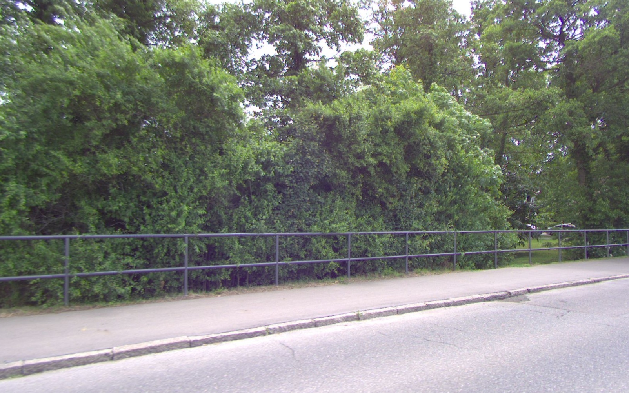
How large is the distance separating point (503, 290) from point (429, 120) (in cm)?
515

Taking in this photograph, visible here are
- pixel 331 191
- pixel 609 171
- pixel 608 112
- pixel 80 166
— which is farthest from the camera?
pixel 609 171

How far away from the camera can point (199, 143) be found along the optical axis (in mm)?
7970

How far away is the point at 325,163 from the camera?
9.09 meters

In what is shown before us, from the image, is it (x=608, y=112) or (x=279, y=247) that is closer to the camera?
(x=279, y=247)

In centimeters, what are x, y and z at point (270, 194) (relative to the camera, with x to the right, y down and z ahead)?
(-99, -4, 863)

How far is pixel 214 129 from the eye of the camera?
8233 mm

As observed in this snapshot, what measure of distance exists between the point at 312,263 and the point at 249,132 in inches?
129

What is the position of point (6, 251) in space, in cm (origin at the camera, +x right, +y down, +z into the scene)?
(-497, 85, 606)

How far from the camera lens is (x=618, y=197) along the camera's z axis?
1869 centimetres

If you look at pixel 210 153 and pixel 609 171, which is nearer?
pixel 210 153

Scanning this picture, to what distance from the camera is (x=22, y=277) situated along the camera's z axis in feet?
19.6

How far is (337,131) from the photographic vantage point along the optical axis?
9.36 metres

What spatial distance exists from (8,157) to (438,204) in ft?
33.0

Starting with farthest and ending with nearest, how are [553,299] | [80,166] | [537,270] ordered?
[537,270]
[553,299]
[80,166]

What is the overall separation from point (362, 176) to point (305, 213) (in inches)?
87.0

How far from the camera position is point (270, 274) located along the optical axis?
871 cm

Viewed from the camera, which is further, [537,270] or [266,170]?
[537,270]

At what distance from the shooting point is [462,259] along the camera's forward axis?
11844 mm

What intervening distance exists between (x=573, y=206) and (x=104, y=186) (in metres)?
20.5

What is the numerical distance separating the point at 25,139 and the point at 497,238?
42.5 feet

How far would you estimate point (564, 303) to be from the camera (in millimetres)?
7135

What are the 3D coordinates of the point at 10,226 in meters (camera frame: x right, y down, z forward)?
(-4.84, 0.45, 5.98)
